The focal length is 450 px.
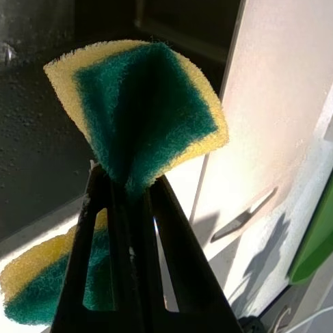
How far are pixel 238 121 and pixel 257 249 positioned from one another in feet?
1.078

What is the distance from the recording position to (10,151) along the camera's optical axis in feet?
1.152

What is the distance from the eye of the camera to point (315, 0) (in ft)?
1.461

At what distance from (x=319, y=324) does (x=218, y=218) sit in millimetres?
987

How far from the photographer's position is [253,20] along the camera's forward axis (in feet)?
1.224

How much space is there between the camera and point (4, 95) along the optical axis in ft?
1.332

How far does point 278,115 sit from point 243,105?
92 mm

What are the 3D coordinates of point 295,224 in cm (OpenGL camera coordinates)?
(21.7, -10.2, -81.6)

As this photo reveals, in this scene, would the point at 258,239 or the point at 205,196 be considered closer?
the point at 205,196

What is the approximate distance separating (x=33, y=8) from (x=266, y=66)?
0.771ft

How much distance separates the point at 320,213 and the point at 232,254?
0.324 metres

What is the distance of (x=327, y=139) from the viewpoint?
0.679 metres

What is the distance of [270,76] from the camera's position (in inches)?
17.60

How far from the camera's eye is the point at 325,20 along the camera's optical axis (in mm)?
485

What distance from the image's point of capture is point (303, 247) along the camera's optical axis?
0.932 m

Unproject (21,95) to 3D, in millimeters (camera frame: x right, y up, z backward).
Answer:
(-137, 68, -412)

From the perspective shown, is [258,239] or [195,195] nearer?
[195,195]

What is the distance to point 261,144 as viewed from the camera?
1.701 ft

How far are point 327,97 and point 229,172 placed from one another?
0.680 ft

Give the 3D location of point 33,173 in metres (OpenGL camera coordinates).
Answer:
(-0.104, -0.005, -0.338)
